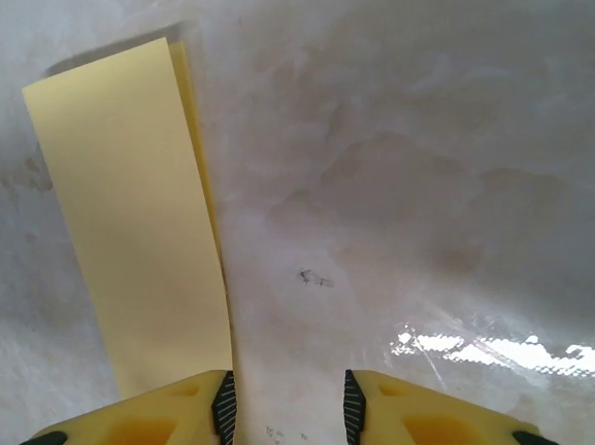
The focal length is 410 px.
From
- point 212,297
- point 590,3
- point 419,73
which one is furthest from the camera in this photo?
point 212,297

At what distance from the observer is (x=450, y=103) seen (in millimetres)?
106

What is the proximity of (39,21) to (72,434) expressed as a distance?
0.20 m

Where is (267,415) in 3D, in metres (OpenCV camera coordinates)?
(-0.013, 0.083, 0.170)

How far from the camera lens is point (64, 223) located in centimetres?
21.6

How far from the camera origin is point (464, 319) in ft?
0.39

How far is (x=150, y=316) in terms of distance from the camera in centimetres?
19.6

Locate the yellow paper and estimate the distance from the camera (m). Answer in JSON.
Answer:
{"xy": [134, 212], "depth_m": 0.183}

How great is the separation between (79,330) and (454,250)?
8.64 inches

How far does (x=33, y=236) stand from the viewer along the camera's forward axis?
238mm

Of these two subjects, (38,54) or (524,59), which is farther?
(38,54)

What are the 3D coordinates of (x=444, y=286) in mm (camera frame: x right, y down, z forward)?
(43, 19, 118)

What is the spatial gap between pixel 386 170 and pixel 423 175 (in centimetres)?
1.1

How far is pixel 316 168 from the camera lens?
0.429ft

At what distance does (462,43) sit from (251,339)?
12.6 centimetres

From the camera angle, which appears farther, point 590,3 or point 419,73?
point 419,73

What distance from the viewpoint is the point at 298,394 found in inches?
6.20

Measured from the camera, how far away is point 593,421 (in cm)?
10.6
